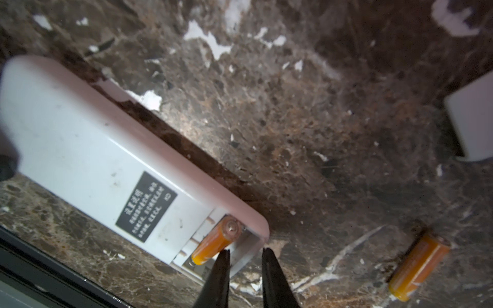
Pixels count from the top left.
> How far is the spare battery at pixel column 419, row 264 from where the fingertips are in cm?
9.8 centimetres.
> Is the pointing axis of your fingers within 4 centimetres of the remote at pixel column 88, row 149? (yes/no)
No.
> Along the direction of approach, how far does the remote at pixel column 88, row 149 lie ahead of the tips in cm?
0.7 centimetres.
